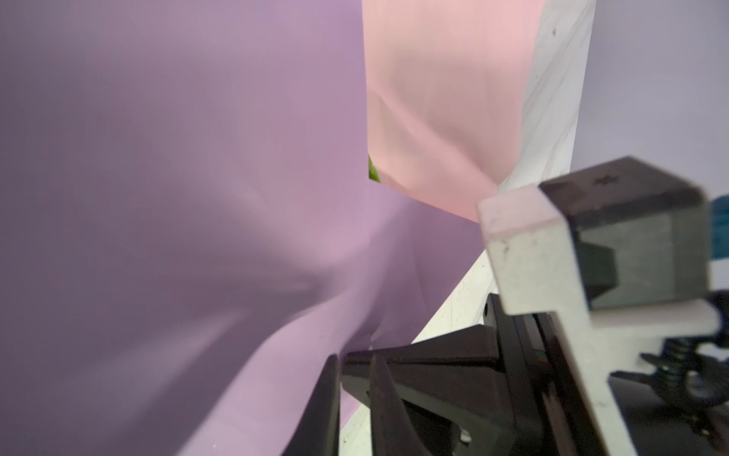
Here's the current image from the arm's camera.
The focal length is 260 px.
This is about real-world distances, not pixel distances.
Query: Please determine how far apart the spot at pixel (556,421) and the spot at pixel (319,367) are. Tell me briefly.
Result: That's roughly 10.1 cm.
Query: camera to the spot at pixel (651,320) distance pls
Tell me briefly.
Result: Maybe 6.4 cm.
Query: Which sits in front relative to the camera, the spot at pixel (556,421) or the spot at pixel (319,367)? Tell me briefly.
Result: Looks like the spot at pixel (556,421).
